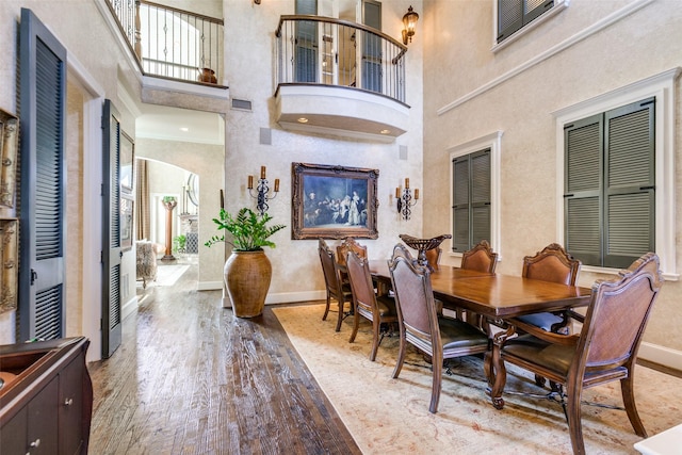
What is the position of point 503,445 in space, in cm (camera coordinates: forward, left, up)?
(166, -88, -119)

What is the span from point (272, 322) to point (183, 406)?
6.19ft

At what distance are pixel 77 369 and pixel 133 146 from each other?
3713 mm

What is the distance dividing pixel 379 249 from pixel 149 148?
15.5 feet

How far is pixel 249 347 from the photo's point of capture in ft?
10.00

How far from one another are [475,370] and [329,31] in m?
5.62

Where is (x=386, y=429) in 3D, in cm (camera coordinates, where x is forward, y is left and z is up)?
(180, -27, -119)

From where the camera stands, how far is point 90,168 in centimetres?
265

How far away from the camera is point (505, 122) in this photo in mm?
4242

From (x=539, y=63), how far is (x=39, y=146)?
195 inches

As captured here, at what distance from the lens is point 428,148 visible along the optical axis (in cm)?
571

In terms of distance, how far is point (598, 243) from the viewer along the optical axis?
3201 mm

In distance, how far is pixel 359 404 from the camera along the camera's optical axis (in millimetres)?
2059

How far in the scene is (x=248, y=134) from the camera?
4.73 meters

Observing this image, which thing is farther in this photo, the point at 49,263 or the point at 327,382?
the point at 327,382

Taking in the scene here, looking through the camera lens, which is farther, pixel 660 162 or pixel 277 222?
pixel 277 222

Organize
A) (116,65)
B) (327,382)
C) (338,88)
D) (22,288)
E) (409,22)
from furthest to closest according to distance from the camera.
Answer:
(409,22) → (338,88) → (116,65) → (327,382) → (22,288)

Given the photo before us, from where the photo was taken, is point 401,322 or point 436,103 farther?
point 436,103

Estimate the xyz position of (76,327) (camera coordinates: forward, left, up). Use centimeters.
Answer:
(261, 227, -86)

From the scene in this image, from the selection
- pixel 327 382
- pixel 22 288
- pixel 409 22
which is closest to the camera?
pixel 22 288

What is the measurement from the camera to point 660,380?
7.89ft

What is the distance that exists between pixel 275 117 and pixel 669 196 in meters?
4.74

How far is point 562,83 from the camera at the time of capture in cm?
355
